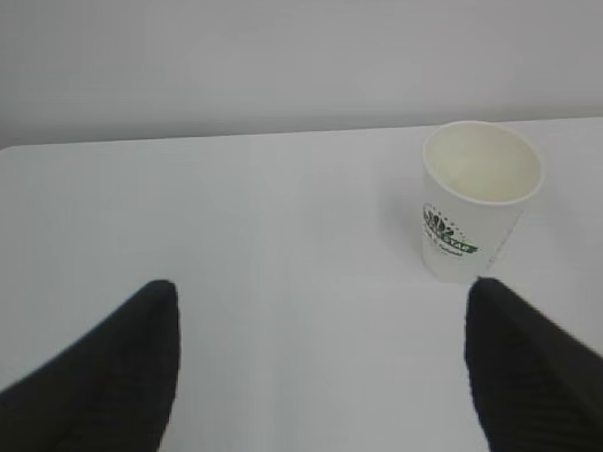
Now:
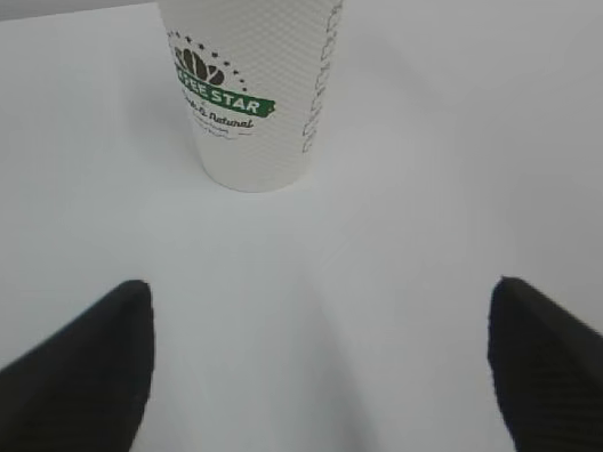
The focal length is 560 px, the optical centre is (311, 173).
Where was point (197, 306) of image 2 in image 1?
[416, 346]
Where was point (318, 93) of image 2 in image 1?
[502, 243]
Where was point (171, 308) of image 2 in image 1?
[403, 344]
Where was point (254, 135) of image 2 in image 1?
[461, 259]
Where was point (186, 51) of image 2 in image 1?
[436, 216]
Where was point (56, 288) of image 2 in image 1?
[346, 318]
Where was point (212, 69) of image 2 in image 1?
[448, 228]
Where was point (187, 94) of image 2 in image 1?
[428, 230]
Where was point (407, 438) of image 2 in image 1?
hidden
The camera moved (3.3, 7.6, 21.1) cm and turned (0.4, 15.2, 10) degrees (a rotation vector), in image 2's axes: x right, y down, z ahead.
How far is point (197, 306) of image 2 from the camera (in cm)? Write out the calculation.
In image 1: (416, 346)
Lens distortion: small
Corrected for the turn = (416, 346) rotated by (-0.4, -15.2, -10) degrees = (295, 339)
Shift in x = 295 - 197 = 98 px
Pixels from centre = 295 - 311 = -16 px
Depth = (focal length * move right - pixels from centre * move ahead) / shift = (560 * 3.3 - (-16) * 21.1) / 98 = (1848 - (-337.6)) / 98 = 2185.6 / 98 = 22.3 cm
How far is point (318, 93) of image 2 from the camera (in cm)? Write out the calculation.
In image 1: (502, 243)
Lens distortion: small
Corrected for the turn = (502, 243) rotated by (-0.4, -15.2, -10) degrees = (356, 223)
Shift in y = 223 - 93 = 130 px
Pixels from centre = 223 - 173 = 50 px
Depth = (focal length * move down - pixels from centre * move ahead) / shift = (560 * 7.6 - 50 * 21.1) / 130 = (4256 - 1055) / 130 = 3201 / 130 = 24.6 cm
